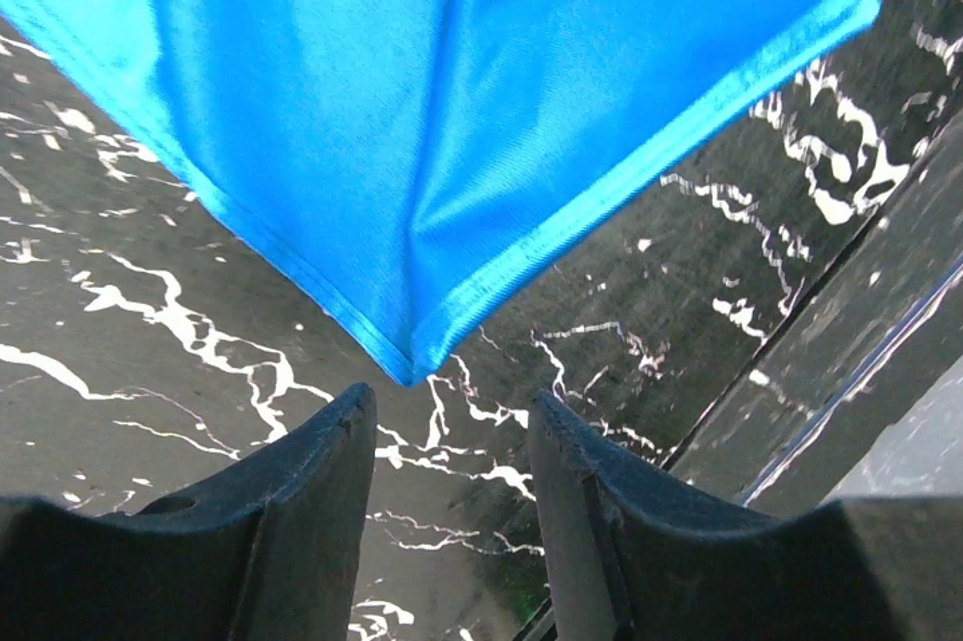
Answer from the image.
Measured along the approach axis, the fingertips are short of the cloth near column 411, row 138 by 10 centimeters.
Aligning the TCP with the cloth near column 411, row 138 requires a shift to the left.
